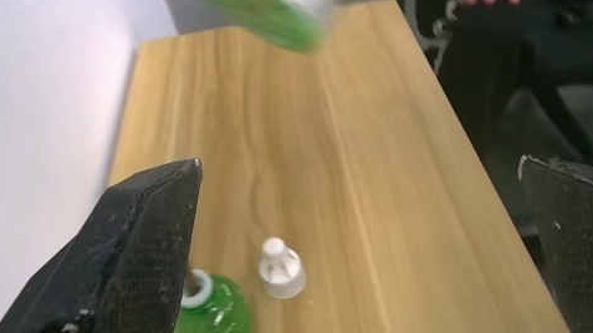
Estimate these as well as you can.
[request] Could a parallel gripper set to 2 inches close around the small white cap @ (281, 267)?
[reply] yes
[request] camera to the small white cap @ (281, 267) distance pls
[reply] 298 millimetres
